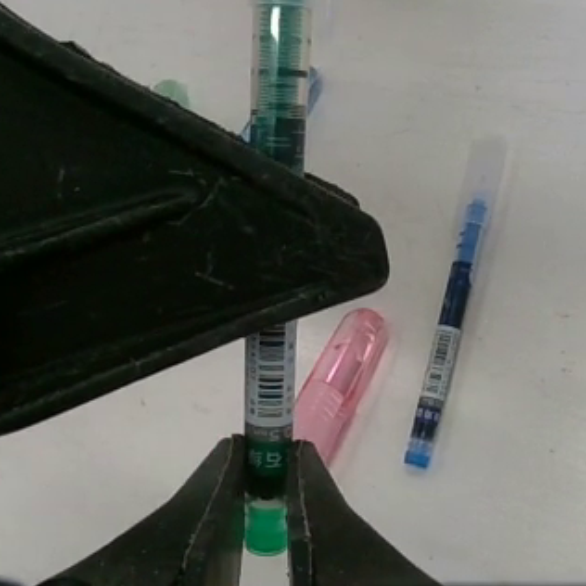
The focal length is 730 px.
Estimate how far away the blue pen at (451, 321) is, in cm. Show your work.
Real size ≈ 14.3 cm
Edges: (419, 468), (492, 140)
Apparent size = √((492 - 419)² + (468 - 140)²) = 336 px
Depth = focal length · real size / apparent size = 730 · 14.3 / 336 = 31.1 cm
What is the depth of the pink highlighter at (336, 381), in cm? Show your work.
Real size ≈ 2.5 cm
Edges: (312, 370), (364, 394)
Apparent size = √((364 - 312)² + (394 - 370)²) = 57 px
Depth = focal length · real size / apparent size = 730 · 2.5 / 57 = 32.0 cm
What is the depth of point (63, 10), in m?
0.481
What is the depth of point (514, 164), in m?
0.303
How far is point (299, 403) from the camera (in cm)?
31.4
